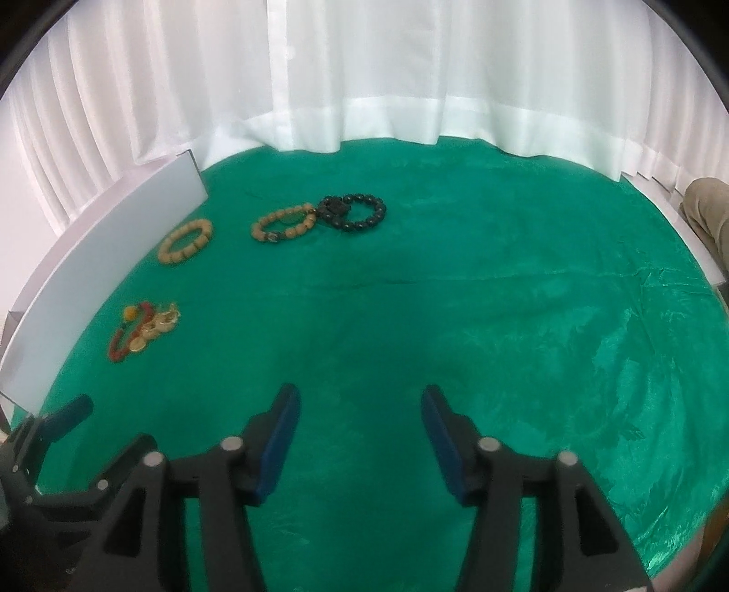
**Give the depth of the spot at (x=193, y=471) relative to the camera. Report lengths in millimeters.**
62

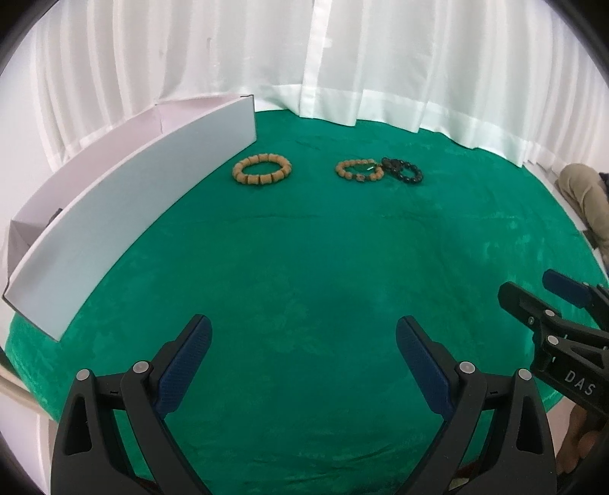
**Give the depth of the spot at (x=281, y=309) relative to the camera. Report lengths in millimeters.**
195

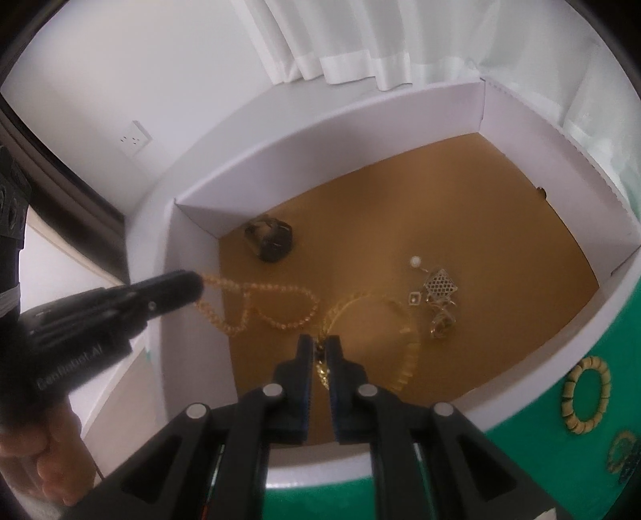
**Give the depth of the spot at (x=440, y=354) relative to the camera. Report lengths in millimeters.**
192

